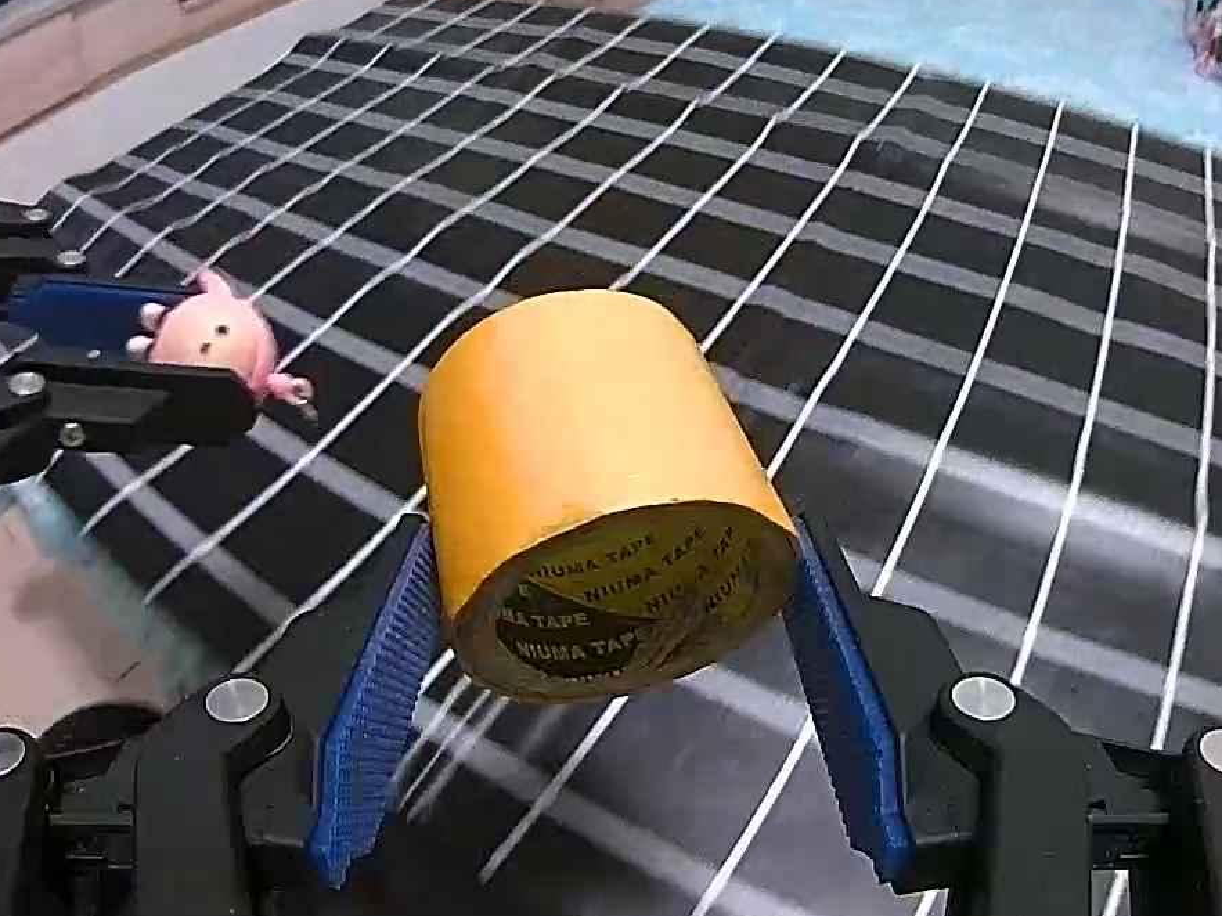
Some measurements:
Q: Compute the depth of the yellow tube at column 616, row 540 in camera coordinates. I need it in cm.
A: Around 9.7 cm.
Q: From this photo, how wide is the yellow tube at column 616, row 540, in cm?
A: Around 4.3 cm.
